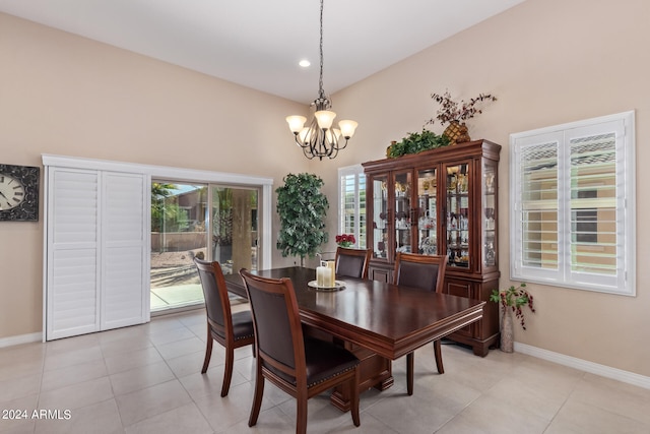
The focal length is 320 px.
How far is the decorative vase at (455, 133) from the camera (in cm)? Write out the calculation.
Edges: (443, 132), (468, 132)
Physical span ≈ 28.1 cm
Apparent span = 468 − 443 = 25 px
Distance from the camera = focal length × physical span / apparent span = 320 × 28.1 / 25 = 359.7 cm
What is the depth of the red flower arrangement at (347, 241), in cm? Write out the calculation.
Edges: (335, 240), (355, 240)
Physical span ≈ 20.0 cm
Apparent span = 355 − 335 = 20 px
Distance from the camera = focal length × physical span / apparent span = 320 × 20.0 / 20 = 320.0 cm
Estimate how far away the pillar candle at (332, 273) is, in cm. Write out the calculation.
Edges: (330, 260), (331, 287)
Physical span ≈ 22.3 cm
Apparent span = √((331 − 330)² + (287 − 260)²) = 27 px
Distance from the camera = focal length × physical span / apparent span = 320 × 22.3 / 27 = 264.3 cm
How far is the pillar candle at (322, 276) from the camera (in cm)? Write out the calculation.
Edges: (322, 266), (322, 287)
Physical span ≈ 17.6 cm
Apparent span = 287 − 266 = 21 px
Distance from the camera = focal length × physical span / apparent span = 320 × 17.6 / 21 = 268.2 cm
